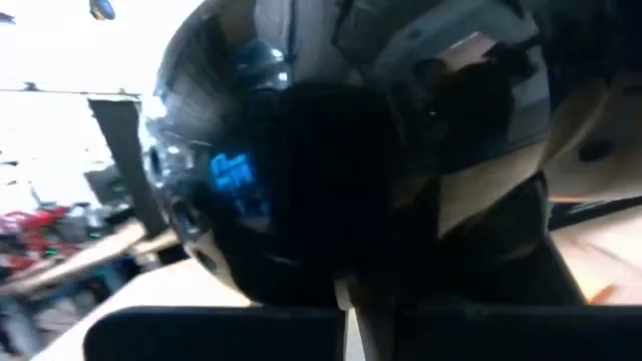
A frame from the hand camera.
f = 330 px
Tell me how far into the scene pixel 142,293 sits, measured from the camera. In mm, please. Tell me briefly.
Close to 1095 millimeters.
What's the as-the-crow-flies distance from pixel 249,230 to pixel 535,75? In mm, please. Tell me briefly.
About 67 millimeters, straight-line.
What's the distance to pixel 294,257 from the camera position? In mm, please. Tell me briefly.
71 millimeters.
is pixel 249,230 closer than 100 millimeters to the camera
yes
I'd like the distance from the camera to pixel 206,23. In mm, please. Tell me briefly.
The depth is 69 millimeters.
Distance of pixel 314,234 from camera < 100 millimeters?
yes
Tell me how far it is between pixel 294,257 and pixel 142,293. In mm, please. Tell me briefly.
About 1243 millimeters.
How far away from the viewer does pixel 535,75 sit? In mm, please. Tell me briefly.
Close to 65 millimeters.
